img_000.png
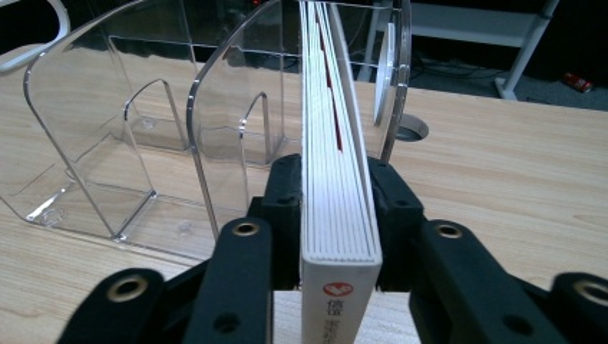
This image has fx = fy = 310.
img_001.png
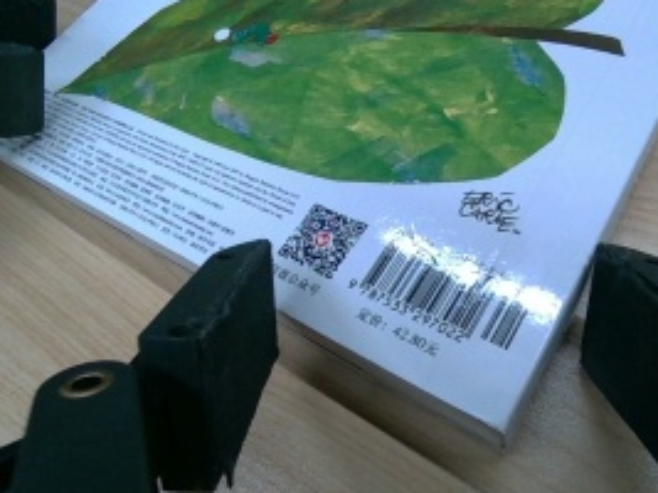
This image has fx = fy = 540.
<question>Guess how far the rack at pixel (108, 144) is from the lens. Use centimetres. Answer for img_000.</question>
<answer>18.9 cm.</answer>
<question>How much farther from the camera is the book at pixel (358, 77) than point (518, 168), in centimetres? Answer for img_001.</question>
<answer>3.4 cm.</answer>
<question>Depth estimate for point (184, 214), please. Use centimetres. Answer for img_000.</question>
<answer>23.4 cm.</answer>
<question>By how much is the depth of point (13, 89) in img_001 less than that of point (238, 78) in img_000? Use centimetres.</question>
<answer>2.4 cm.</answer>
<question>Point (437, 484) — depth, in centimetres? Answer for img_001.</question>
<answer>9.8 cm.</answer>
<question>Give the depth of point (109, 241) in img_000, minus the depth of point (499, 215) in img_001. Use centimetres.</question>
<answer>12.4 cm.</answer>
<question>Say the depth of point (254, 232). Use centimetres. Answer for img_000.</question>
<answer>7.0 cm.</answer>
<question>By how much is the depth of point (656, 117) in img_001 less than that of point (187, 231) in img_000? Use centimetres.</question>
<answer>12.8 cm.</answer>
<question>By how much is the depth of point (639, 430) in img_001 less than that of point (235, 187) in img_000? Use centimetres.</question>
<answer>12.2 cm.</answer>
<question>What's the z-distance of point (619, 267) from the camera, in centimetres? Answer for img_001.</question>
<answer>7.5 cm.</answer>
